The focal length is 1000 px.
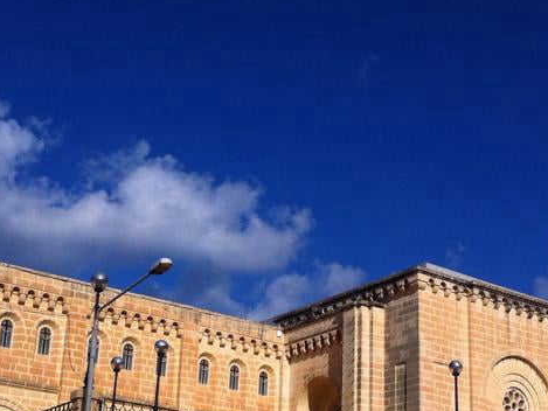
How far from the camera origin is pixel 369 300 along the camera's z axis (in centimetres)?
3360

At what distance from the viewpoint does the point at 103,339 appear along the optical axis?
33447mm

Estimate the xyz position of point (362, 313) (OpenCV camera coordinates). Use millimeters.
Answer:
(2953, 3598, 32858)

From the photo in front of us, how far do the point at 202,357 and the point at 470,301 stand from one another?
9.71 meters

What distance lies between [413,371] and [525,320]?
19.5 feet

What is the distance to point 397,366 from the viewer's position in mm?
31987

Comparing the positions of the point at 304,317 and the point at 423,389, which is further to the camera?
the point at 304,317

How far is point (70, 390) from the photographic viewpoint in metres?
32.3

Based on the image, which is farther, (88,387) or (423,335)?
(423,335)

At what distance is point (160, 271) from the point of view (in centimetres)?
1826

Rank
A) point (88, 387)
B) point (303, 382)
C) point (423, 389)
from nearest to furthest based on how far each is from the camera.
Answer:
point (88, 387) < point (423, 389) < point (303, 382)

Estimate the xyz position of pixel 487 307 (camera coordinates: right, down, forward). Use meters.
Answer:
(7.31, 3.50, 33.71)

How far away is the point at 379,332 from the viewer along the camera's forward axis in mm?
32922

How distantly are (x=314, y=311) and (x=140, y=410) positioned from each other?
844 cm

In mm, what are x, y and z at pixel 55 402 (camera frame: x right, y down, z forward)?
(-7086, 6389, 32046)

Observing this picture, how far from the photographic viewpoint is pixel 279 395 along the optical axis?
121 ft

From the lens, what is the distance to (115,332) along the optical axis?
33.8 meters

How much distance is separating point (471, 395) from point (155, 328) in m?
11.1

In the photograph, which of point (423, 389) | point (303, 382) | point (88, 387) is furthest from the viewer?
point (303, 382)

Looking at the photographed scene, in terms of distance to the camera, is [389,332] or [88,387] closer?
[88,387]

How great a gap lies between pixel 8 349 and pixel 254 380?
9.26 meters

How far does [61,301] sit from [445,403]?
13.1m

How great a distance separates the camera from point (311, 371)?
35837mm
